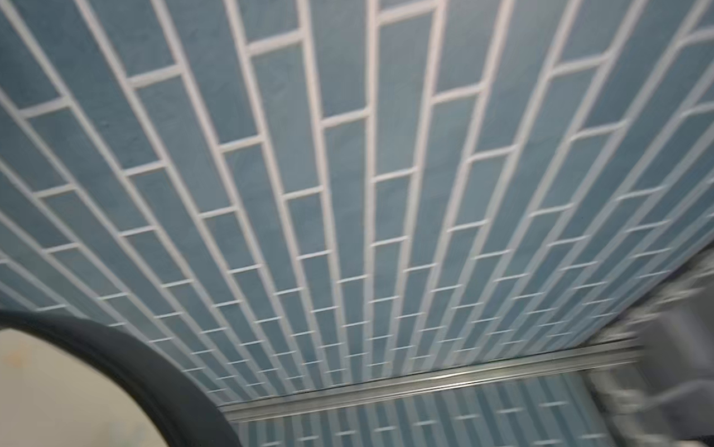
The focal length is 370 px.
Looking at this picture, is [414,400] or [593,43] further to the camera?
[414,400]

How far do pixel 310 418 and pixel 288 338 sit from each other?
297 millimetres

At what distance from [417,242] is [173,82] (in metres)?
0.281

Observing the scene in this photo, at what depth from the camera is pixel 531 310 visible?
612 millimetres

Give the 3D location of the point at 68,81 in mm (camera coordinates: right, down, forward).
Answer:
(-181, -85, 215)

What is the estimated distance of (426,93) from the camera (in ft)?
0.924

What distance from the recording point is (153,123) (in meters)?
0.246

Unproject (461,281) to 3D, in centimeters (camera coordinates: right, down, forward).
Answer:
(12.5, 7.2, 50.9)

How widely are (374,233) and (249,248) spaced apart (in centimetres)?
12.7

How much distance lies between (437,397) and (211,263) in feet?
1.875

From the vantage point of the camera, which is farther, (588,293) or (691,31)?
(588,293)

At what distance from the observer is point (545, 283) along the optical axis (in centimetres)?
55.3

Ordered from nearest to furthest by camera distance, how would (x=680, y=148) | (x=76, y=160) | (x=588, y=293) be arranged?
(x=76, y=160)
(x=680, y=148)
(x=588, y=293)

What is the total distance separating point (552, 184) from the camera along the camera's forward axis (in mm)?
388

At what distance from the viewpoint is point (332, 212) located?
0.351 metres

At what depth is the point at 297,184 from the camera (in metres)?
0.315

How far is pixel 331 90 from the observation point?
0.261 metres
